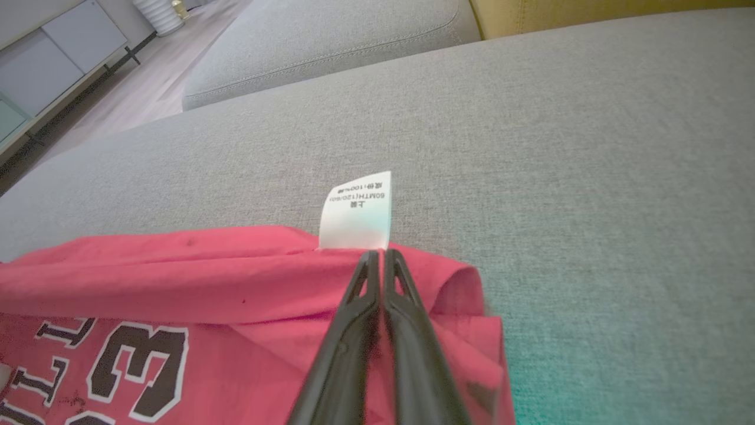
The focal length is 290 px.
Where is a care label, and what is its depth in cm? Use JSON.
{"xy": [355, 222], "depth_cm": 10.9}
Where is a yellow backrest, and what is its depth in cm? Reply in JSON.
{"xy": [507, 16], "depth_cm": 37.6}
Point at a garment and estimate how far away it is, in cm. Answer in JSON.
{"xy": [213, 307], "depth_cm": 12.6}
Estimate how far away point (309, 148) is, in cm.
21.9
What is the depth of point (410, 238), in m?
0.152
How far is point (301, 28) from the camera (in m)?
0.484
